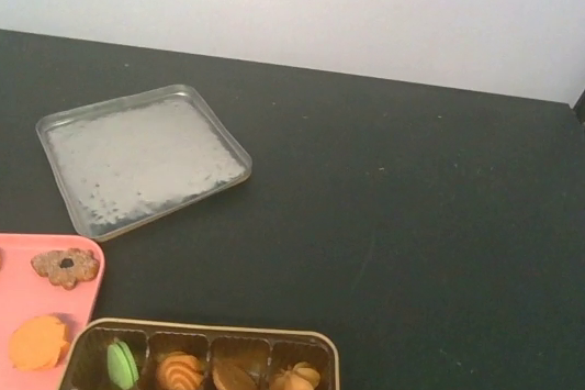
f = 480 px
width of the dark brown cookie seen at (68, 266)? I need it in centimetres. Close to 4.9 cm.
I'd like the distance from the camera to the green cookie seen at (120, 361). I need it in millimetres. It's roughly 318 mm from the lens.
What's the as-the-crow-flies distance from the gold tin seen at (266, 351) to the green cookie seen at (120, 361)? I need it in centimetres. It's about 9.9 cm.
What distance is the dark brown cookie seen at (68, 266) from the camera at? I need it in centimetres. The depth is 40.5 cm.
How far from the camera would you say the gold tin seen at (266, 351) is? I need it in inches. Around 13.3 in.
